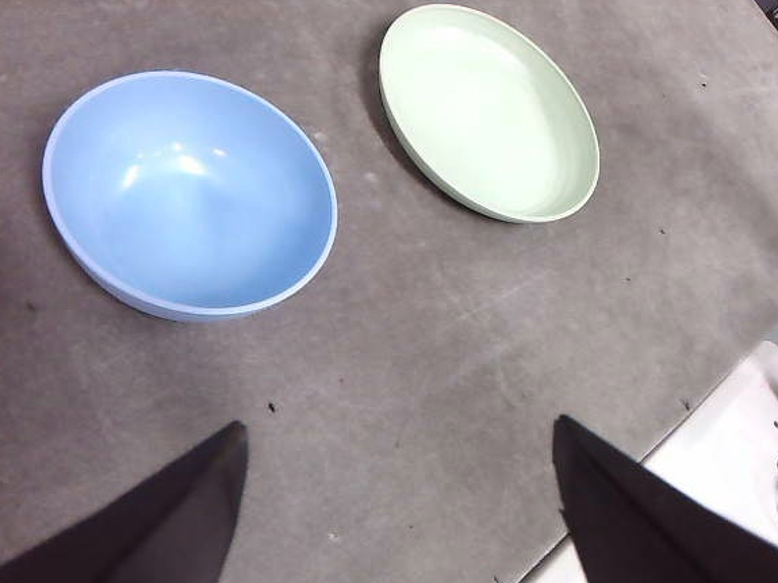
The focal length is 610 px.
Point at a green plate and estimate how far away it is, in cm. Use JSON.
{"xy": [487, 110], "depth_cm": 50.3}
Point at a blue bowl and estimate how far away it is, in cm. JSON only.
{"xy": [190, 194], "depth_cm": 34.0}
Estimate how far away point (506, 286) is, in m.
0.438
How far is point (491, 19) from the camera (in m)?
0.519
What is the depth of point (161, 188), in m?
0.332
